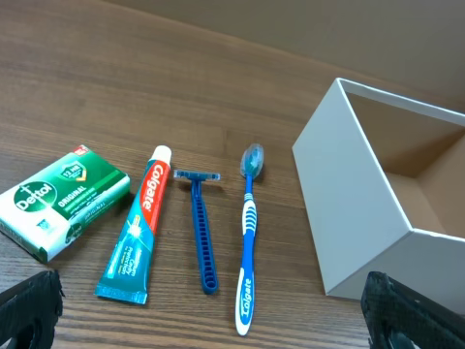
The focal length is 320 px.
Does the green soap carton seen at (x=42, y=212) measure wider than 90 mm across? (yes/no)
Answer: No
